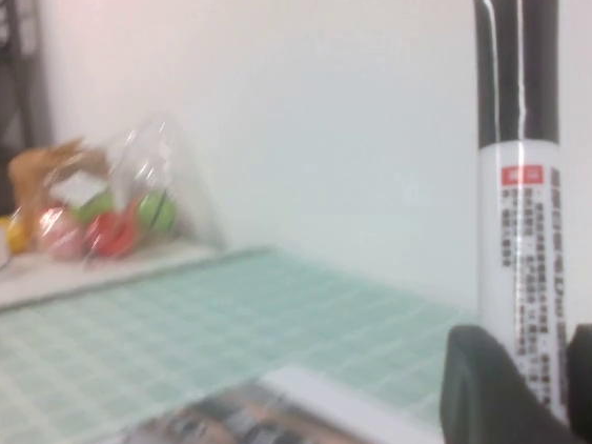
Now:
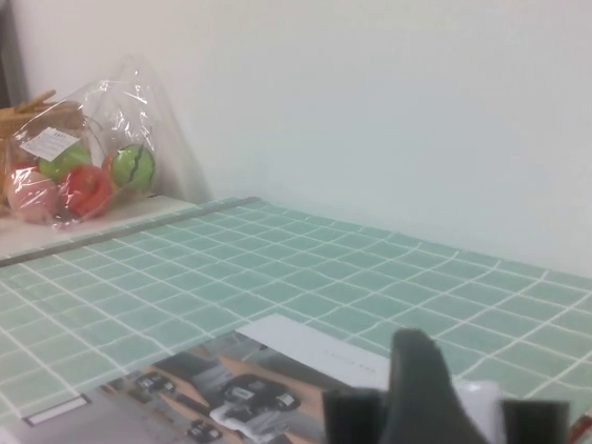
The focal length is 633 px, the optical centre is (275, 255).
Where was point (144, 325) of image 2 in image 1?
[173, 368]
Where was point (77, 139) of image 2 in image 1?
[104, 185]
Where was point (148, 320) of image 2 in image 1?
[177, 363]
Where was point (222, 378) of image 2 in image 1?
[247, 423]
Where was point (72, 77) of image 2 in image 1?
[99, 123]
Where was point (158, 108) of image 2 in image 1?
[179, 161]
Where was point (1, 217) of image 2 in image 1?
[30, 253]
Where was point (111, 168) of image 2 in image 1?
[136, 214]
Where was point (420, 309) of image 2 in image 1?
[426, 366]
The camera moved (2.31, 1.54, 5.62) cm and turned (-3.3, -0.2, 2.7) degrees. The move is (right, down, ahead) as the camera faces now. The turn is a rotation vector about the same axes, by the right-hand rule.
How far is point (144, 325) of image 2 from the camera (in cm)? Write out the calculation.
Same point in image 1: (173, 368)
Lens distortion: small
With the camera's turn undone = (173, 368) rotated by (3.3, 0.2, -2.7) degrees = (181, 335)
Shift in x = 181 - 144 = 37 px
Pixels from centre = 181 - 275 = -94 px
Depth = (focal length · move right - pixels from centre · move ahead) / shift = (633 · 2.31 - (-94) · 5.62) / 37 = (1462.23 - (-528.28)) / 37 = 1990.51 / 37 = 53.8 cm
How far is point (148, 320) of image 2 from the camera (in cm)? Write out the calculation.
Same point in image 1: (177, 363)
Lens distortion: small
With the camera's turn undone = (177, 363) rotated by (3.3, 0.2, -2.7) degrees = (184, 330)
Shift in x = 184 - 148 = 36 px
Pixels from centre = 184 - 275 = -91 px
Depth = (focal length · move right - pixels from centre · move ahead) / shift = (633 · 2.31 - (-91) · 5.62) / 36 = (1462.23 - (-511.42)) / 36 = 1973.65 / 36 = 54.8 cm
